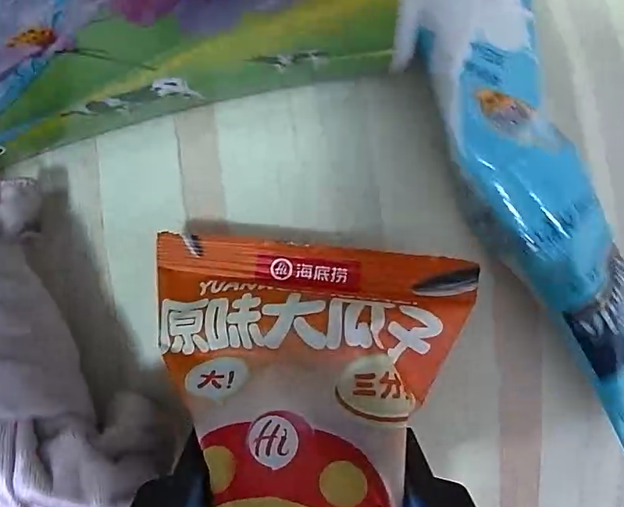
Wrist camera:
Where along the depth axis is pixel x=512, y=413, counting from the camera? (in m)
0.119 m or so.

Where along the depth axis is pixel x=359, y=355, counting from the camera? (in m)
0.099 m or so.

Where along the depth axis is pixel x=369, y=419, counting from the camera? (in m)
0.095 m or so.

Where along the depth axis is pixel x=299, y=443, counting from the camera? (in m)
0.094 m or so.

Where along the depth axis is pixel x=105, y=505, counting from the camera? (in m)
0.109 m or so.

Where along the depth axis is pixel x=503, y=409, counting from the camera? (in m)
0.119 m or so.

